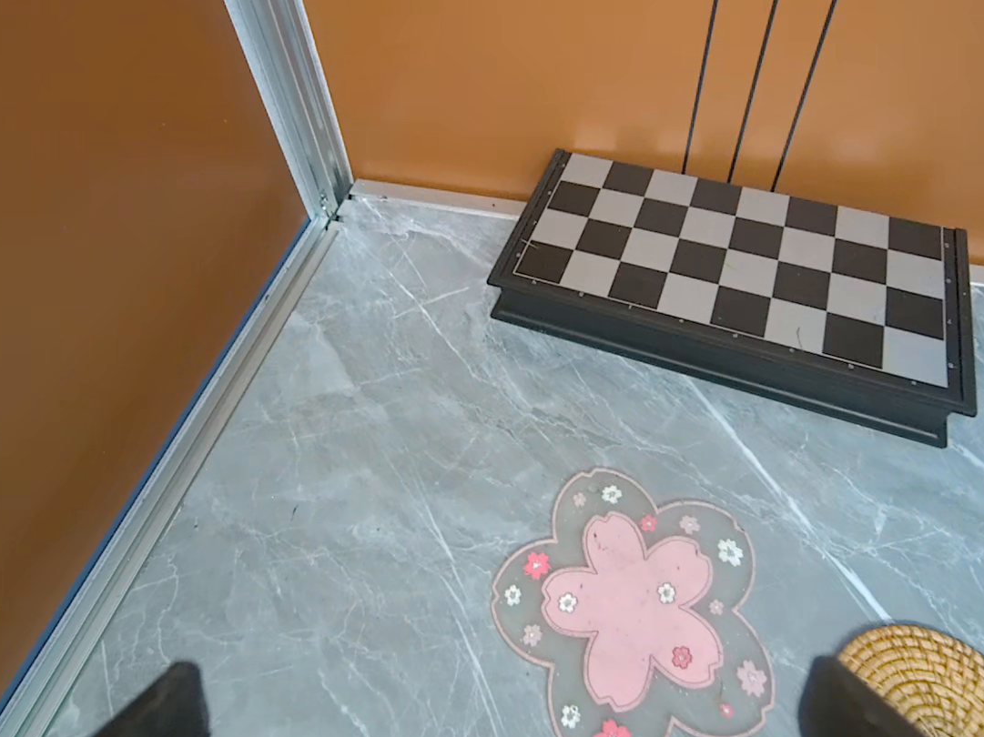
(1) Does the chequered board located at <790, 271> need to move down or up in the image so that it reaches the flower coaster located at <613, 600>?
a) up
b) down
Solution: b) down
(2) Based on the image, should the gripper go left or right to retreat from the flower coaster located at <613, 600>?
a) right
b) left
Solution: b) left
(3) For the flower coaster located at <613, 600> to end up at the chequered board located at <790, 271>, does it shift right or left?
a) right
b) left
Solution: a) right
